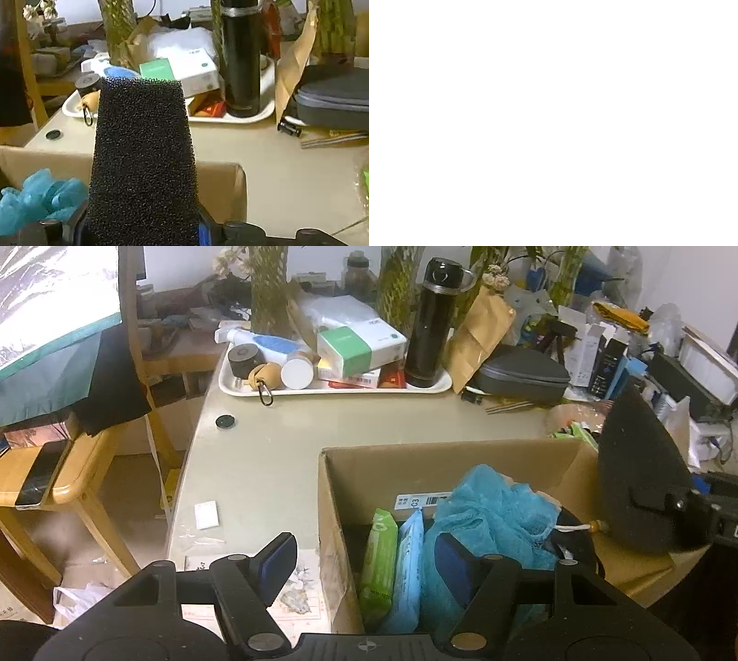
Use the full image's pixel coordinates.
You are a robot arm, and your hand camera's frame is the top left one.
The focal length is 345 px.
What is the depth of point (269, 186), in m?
0.454
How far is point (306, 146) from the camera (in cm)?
50.6
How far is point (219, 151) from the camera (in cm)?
54.3
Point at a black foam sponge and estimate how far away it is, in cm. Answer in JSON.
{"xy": [142, 175], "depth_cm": 11.3}
